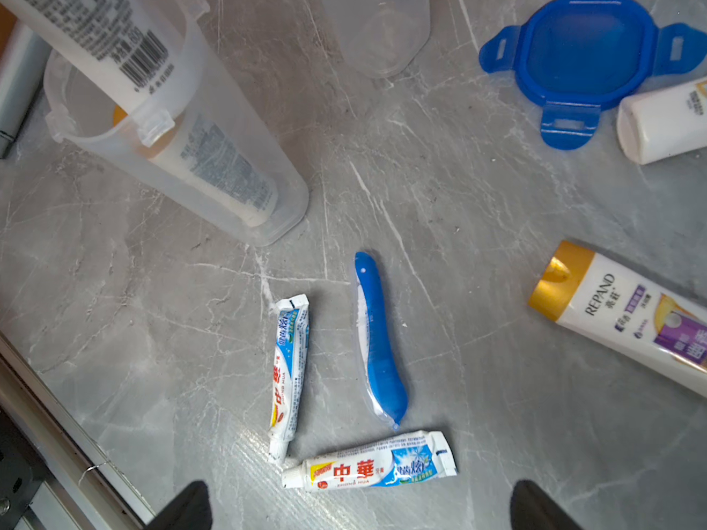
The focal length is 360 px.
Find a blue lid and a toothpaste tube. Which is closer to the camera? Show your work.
Blue lid: pixel (587, 49), depth ≈ 24.3 cm
Toothpaste tube: pixel (412, 457), depth ≈ 21.3 cm
Compare the depths: 21.3 < 24.3
Closer to the camera: toothpaste tube
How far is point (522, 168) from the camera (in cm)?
24.2
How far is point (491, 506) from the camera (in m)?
0.205
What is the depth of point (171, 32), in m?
0.147
